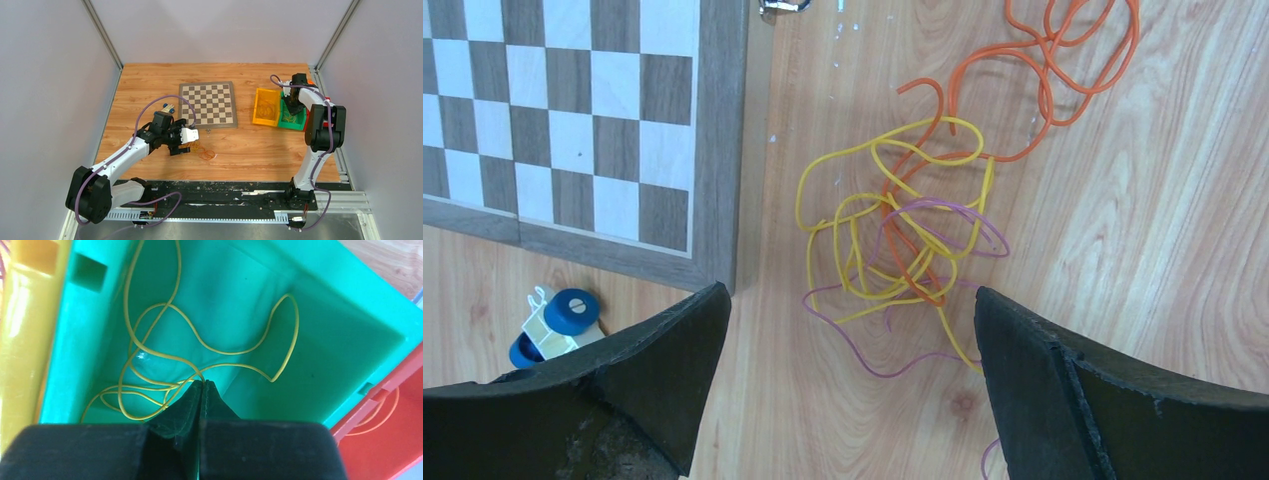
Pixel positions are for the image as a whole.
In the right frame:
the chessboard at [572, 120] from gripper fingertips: 18.1 cm
